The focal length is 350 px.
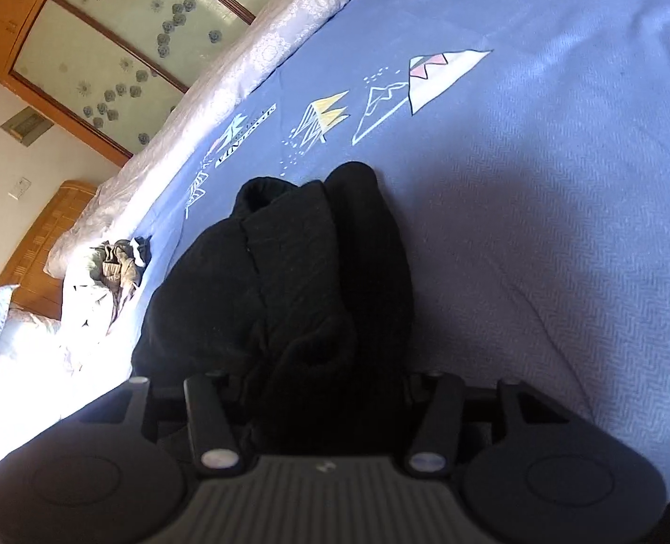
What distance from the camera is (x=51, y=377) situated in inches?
29.70

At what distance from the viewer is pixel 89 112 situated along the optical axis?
5.867ft

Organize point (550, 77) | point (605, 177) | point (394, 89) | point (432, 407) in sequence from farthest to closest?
point (394, 89) > point (550, 77) > point (605, 177) > point (432, 407)

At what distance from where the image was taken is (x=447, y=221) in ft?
0.576

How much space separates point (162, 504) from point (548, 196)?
175mm

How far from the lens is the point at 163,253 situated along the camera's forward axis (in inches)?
23.13

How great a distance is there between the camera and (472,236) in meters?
0.160

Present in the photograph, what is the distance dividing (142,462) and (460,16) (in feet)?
1.410

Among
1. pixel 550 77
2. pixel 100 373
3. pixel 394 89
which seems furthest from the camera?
pixel 100 373

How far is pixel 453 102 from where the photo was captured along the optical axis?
0.729 ft

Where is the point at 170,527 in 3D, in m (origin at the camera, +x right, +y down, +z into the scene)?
(-0.024, 0.038, 0.037)

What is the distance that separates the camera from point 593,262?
11.0cm

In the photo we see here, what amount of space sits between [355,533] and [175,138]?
1.126 m

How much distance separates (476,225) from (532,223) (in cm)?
2.9

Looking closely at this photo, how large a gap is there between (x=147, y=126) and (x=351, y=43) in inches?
83.22

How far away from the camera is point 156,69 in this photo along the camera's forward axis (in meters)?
1.743

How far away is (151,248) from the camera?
0.700 meters

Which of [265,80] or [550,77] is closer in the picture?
[550,77]

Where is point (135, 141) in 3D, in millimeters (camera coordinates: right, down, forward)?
(-1400, -935, 2050)

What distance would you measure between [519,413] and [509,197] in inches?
4.69

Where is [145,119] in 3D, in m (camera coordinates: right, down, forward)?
(-1.287, -1.051, 1.961)

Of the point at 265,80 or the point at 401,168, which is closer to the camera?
the point at 401,168

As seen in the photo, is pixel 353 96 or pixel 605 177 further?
pixel 353 96
